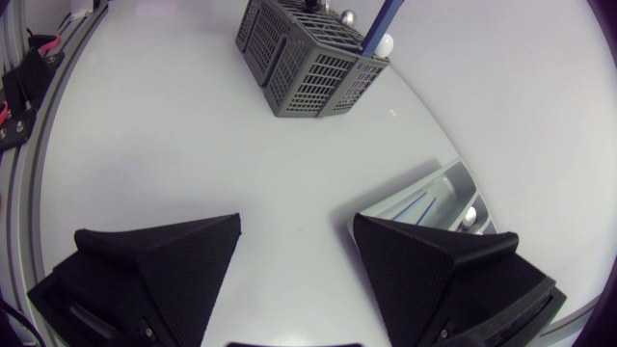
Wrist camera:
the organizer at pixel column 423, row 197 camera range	33.6 centimeters
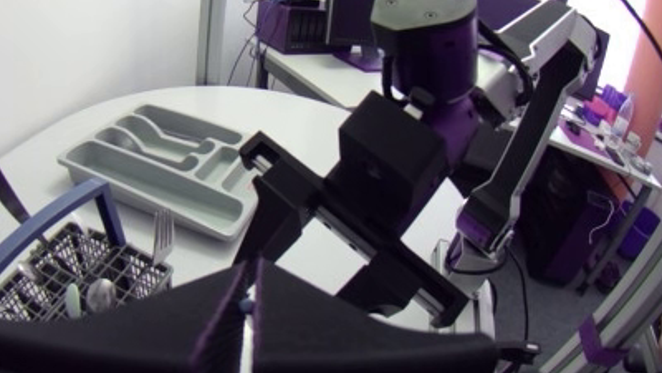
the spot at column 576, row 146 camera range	136.7 centimeters
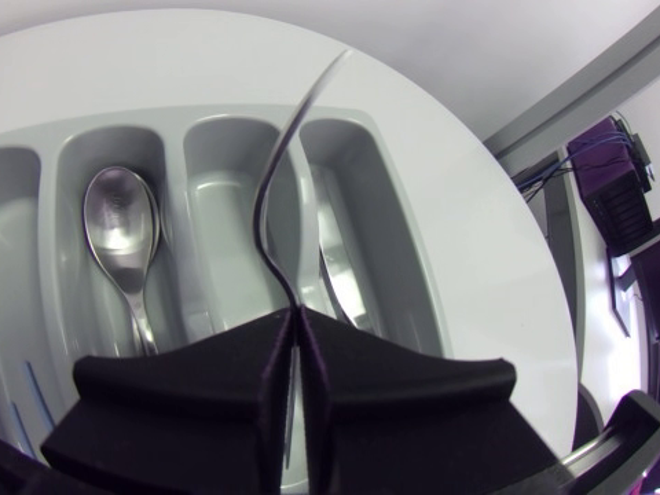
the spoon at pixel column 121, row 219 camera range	13.6 centimeters
